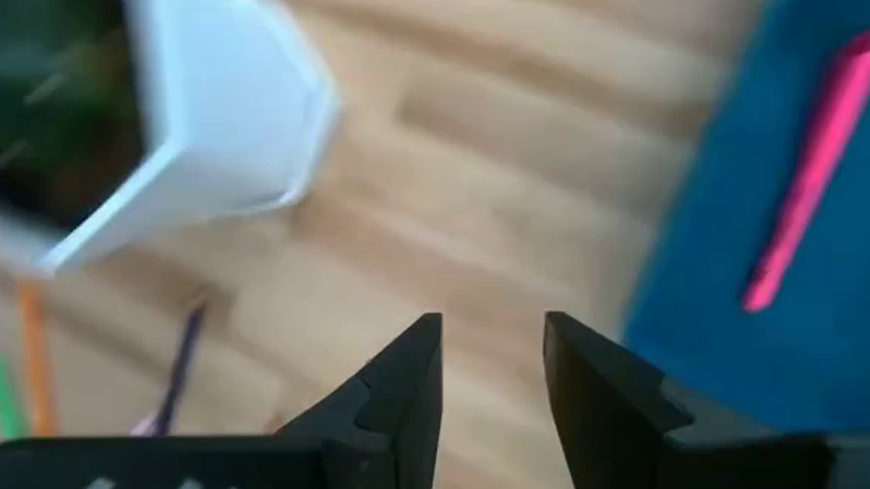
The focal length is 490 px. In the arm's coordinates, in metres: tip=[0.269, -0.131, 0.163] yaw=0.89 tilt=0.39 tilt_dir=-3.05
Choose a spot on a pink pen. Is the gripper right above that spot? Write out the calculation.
Pink pen: pixel (860, 63)
Going straight down, the gripper lands at: (557, 257)
Error right in the image ~ 0.136 m
Error up in the image ~ 0.095 m
Image right, in the arm's axes = (cos(yaw), sin(yaw)) = (cos(0.89), sin(0.89)) = (0.629, 0.777)
Image up, in the arm's axes = (-sin(yaw), cos(yaw)) = (-0.777, 0.629)
Move = error right * image right + error up * image up = 0.136 * (0.629, 0.777) + 0.095 * (-0.777, 0.629) = (0.012, 0.165) m
Goal = tip + move = (0.269, -0.131) + (0.012, 0.165) = (0.281, 0.034) m
Distance to move = sqrt(0.012**2 + 0.165**2) = 0.165 m
Lined up (within 0.02 m)? 0.165 >= 0.02, so no
